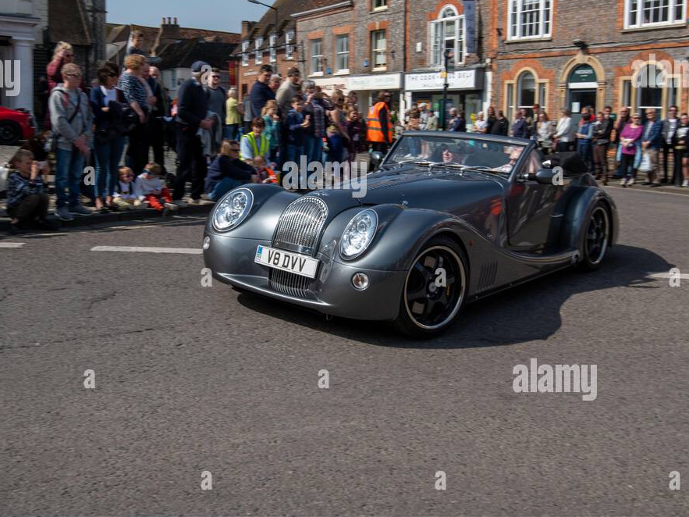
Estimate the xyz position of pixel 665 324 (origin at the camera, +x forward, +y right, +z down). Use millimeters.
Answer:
(5426, 2375, 481)

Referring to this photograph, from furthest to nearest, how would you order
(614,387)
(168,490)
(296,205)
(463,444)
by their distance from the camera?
1. (296,205)
2. (614,387)
3. (463,444)
4. (168,490)

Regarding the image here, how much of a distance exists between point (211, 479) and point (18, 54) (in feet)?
93.4

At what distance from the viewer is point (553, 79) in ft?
90.3

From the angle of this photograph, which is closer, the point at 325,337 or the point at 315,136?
the point at 325,337

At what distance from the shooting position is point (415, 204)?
5267 mm

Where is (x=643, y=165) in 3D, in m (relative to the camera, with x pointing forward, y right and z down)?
(17.59, 7.26, -2.26)

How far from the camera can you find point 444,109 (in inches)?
1237

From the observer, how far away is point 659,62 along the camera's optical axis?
23593mm

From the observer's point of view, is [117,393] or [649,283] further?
[649,283]

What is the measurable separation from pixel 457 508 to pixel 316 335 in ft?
7.15

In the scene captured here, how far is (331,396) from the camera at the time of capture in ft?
12.7

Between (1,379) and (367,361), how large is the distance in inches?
81.5

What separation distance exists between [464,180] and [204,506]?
3.86 m

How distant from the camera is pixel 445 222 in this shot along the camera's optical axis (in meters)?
4.96

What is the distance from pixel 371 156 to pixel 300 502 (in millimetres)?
4972

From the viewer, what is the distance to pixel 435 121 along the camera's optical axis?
2531 cm

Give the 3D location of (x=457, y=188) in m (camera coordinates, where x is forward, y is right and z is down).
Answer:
(5.61, 0.88, -0.55)

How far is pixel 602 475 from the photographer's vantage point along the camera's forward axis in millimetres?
3145

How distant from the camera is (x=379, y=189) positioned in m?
5.50

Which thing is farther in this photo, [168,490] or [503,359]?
[503,359]

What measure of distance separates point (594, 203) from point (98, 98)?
6100 mm

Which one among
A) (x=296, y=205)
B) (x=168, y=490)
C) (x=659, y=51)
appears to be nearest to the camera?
(x=168, y=490)
